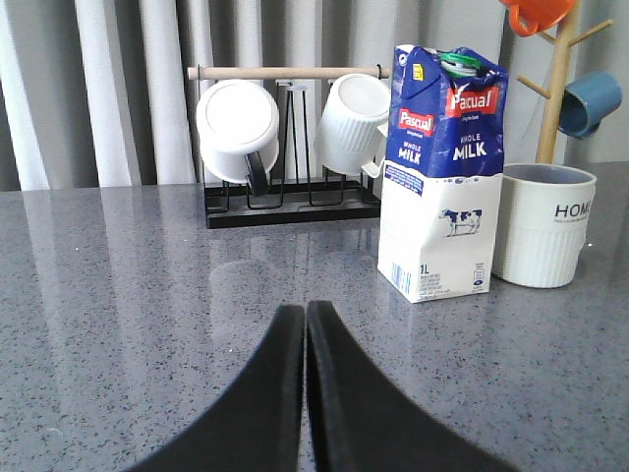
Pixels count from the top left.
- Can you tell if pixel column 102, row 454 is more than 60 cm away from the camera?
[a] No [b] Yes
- a
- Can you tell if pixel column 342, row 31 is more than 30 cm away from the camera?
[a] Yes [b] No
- a
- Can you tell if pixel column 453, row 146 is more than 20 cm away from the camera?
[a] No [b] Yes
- b
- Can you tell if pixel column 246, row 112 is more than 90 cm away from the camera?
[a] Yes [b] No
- b
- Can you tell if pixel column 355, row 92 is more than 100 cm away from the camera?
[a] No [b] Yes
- a
